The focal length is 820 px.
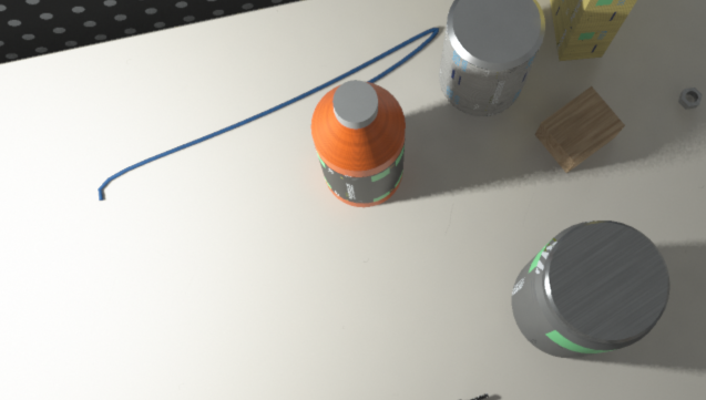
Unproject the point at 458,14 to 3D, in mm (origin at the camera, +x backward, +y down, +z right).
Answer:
(-612, -139, 79)

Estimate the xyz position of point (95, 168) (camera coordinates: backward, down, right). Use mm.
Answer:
(-713, -27, -223)

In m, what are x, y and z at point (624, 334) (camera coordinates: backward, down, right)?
(-0.525, 0.087, 0.176)

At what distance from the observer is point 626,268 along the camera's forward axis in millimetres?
535

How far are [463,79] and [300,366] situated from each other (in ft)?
0.87

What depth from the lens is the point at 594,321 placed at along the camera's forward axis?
52.8 cm

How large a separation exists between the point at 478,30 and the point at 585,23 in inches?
3.91

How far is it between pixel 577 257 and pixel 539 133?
180 mm

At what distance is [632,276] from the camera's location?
1.751 feet

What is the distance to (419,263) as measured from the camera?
680mm

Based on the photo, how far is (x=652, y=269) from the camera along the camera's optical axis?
53.4 cm

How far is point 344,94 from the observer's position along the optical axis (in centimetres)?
54.4

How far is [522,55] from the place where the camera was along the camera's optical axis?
602 millimetres

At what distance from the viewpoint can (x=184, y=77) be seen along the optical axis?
0.73m

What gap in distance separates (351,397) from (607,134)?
11.78 inches

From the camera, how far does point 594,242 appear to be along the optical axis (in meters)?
0.54

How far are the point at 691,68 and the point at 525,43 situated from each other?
198 mm
